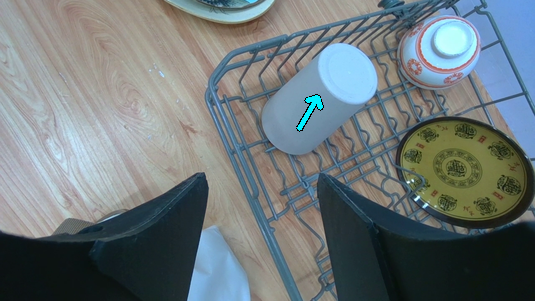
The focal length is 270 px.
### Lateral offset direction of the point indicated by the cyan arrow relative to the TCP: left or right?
Right.

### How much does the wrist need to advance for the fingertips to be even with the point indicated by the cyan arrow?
Approx. 10.7cm.

